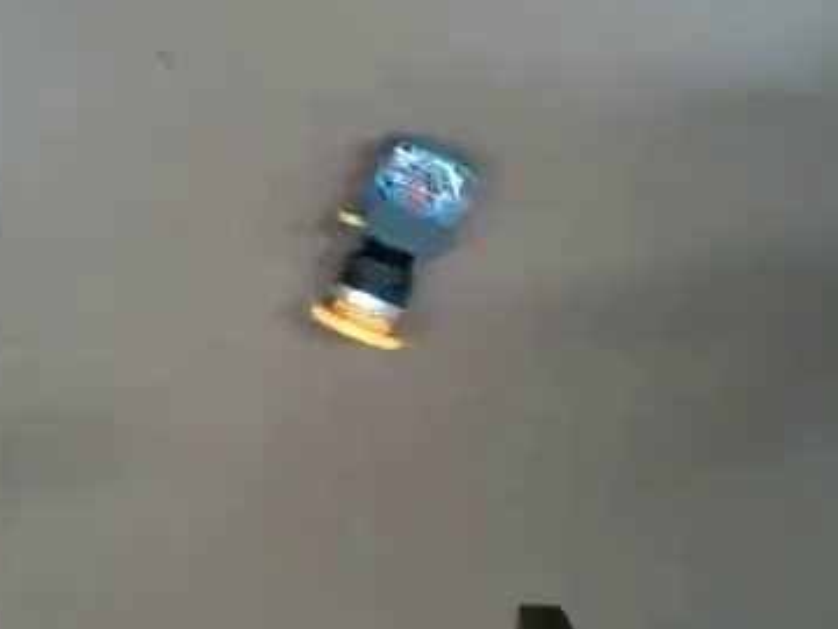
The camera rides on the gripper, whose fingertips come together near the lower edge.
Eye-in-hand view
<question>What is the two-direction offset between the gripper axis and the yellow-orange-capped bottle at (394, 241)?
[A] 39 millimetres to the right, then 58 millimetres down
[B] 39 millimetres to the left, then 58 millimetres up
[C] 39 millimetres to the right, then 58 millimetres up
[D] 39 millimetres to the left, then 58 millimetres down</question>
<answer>C</answer>
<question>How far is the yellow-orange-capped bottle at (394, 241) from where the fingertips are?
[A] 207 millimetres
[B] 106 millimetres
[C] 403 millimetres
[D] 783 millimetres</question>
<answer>A</answer>
